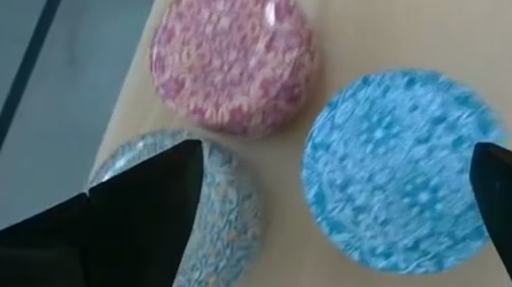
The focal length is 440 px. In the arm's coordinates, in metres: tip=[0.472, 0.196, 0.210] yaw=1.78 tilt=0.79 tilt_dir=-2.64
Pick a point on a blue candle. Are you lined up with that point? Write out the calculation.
Blue candle: at (400, 167)
Going straight down, the gripper lands at: (353, 179)
Offset right in the image ≈ 0.015 m
Offset up in the image ≈ 0.002 m
Image right, in the arm's axes = (cos(yaw), sin(yaw)) = (cos(1.78), sin(1.78)) = (-0.208, 0.978)
Image up, in the arm's axes = (-sin(yaw), cos(yaw)) = (-0.978, -0.208)
Move = offset right × image right + offset up × image up = 0.015 × (-0.208, 0.978) + 0.002 × (-0.978, -0.208) = (-0.005, 0.014) m
New position = tip + move = (0.472, 0.196) + (-0.005, 0.014) = (0.467, 0.210) m
Distance to move = √((-0.005)² + 0.014²) = 0.015 m
Lined up (within 0.02 m)? 0.015 < 0.02, so yes
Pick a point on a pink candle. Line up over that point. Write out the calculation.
Pink candle: at (231, 50)
Going straight down, the gripper lands at: (353, 179)
Offset right in the image ≈ -0.042 m
Offset up in the image ≈ 0.048 m
Image right, in the arm's axes = (cos(yaw), sin(yaw)) = (cos(1.78), sin(1.78)) = (-0.208, 0.978)
Image up, in the arm's axes = (-sin(yaw), cos(yaw)) = (-0.978, -0.208)
Move = offset right × image right + offset up × image up = -0.042 × (-0.208, 0.978) + 0.048 × (-0.978, -0.208) = (-0.038, -0.051) m
New position = tip + move = (0.472, 0.196) + (-0.038, -0.051) = (0.434, 0.145) m
Distance to move = √((-0.038)² + (-0.051)²) = 0.064 m
Already lined up (within 0.02 m)? 0.064 ≥ 0.02, so no
